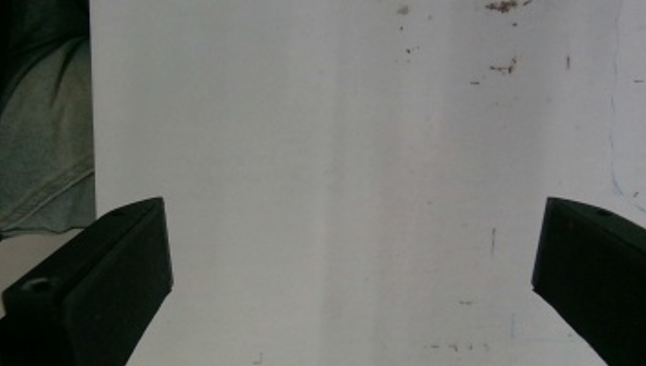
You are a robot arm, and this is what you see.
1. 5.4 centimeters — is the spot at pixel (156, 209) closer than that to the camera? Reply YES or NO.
NO
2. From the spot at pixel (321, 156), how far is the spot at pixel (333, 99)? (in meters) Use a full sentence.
As the crow flies, the spot at pixel (321, 156) to the spot at pixel (333, 99) is 0.033 meters.
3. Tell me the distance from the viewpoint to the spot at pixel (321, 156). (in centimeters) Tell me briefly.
The depth of the spot at pixel (321, 156) is 23.2 centimeters.
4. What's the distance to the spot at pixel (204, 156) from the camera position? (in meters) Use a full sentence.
The spot at pixel (204, 156) has a depth from the camera of 0.235 meters.
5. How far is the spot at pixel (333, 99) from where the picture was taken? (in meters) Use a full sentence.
In this image, the depth of the spot at pixel (333, 99) is roughly 0.230 meters.
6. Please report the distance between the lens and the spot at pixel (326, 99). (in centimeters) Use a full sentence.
The distance from the camera to the spot at pixel (326, 99) is 23.0 centimeters.
